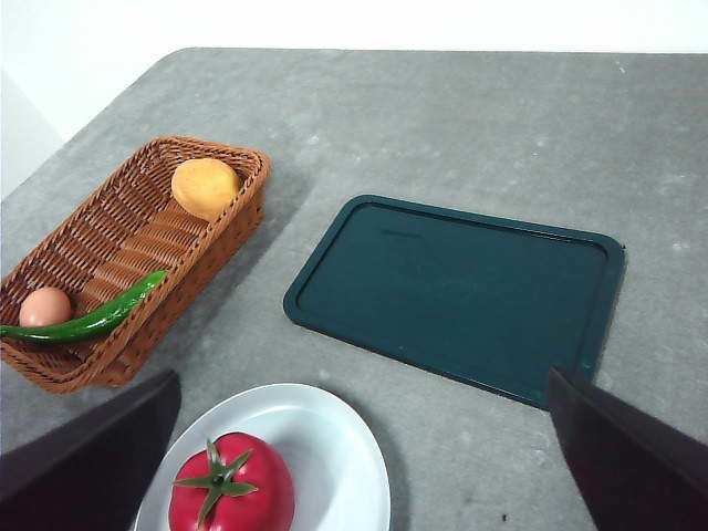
(1) To drag the green pepper at (96, 323) away from the tomato at (237, 483), should I pull it leftward in the picture?
Solution: yes
(2) Scanning sideways across the image, starting from which edge, right or left, would the tomato at (237, 483) turn up sooner?
Solution: left
(3) Turn this picture through a half turn: is the fruit at (205, 183) then on the left or right of it?
Solution: right
